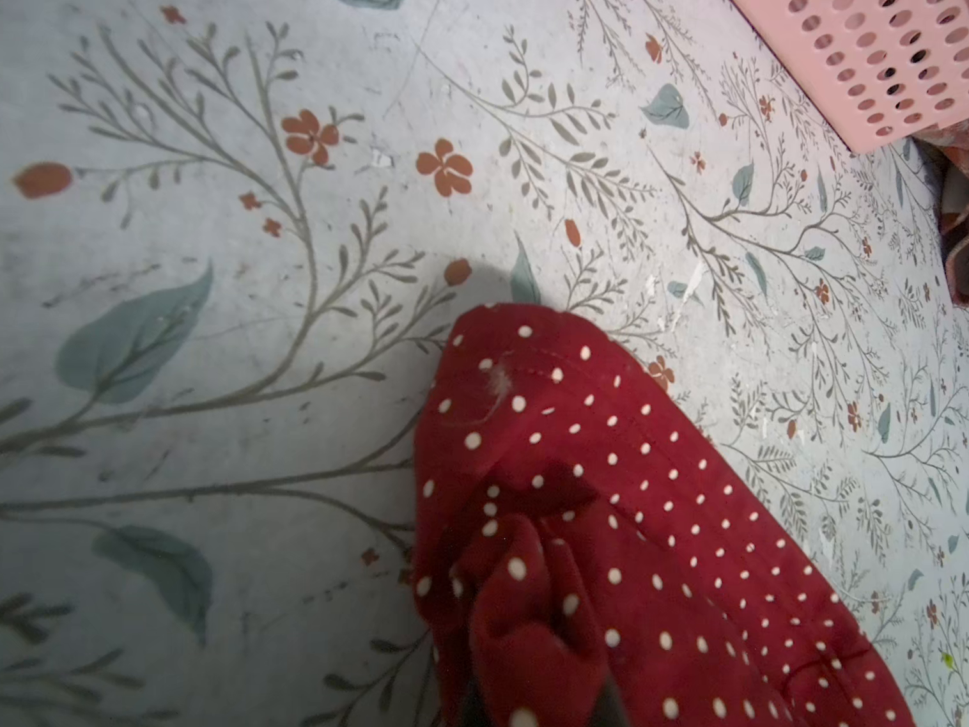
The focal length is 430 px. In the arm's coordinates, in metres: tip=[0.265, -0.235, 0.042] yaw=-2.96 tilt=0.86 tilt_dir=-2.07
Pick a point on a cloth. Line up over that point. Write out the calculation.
Cloth: at (601, 561)
Where the gripper would land: (475, 595)
Gap right in the image ≈ 0.021 m
Gap up in the image ≈ 0.010 m
Image right, in the arm's axes = (cos(yaw), sin(yaw)) = (cos(-2.96), sin(-2.96)) = (-0.984, -0.181)
Image up, in the arm's axes = (-sin(yaw), cos(yaw)) = (0.181, -0.984)
Move = gap right × image right + gap up × image up = 0.021 × (-0.984, -0.181) + 0.010 × (0.181, -0.984) = (-0.019, -0.014) m
Target = tip + move = (0.265, -0.235) + (-0.019, -0.014) = (0.246, -0.249) m
Length of the move = √((-0.019)² + (-0.014)²) = 0.024 m
Already lined up (within 0.02 m)? 0.024 ≥ 0.02, so no
